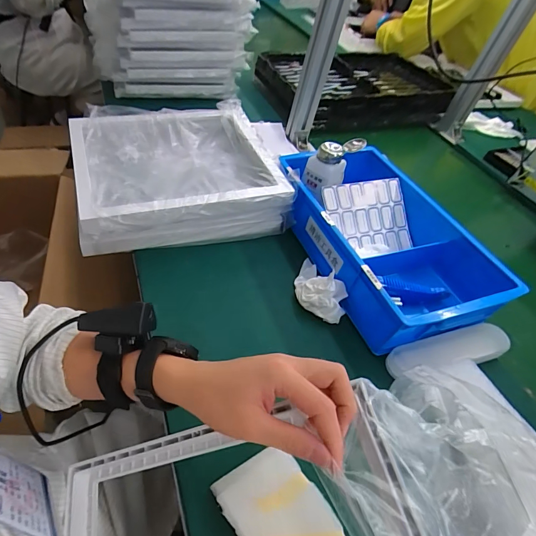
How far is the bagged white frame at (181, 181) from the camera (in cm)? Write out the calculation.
Edge pixels: (77, 210), (294, 189)
Physical span ≈ 37.8 cm
Apparent span = √((294 - 77)² + (210 - 189)²) = 218 px
Focal length ≈ 350 px
Depth = focal length × physical span / apparent span = 350 × 37.8 / 218 = 60.7 cm
